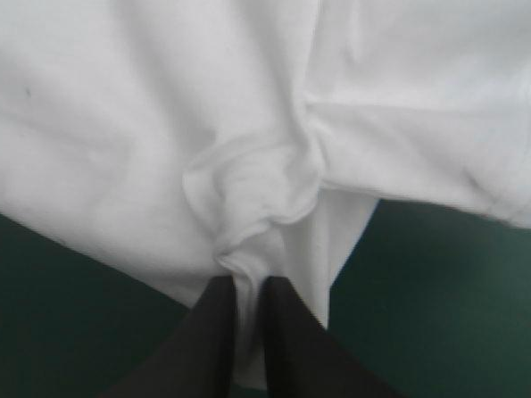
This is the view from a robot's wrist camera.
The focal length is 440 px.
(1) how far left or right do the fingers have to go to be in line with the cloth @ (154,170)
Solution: Left 0.032 m.
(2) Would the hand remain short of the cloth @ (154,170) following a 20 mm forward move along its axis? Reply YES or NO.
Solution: YES.
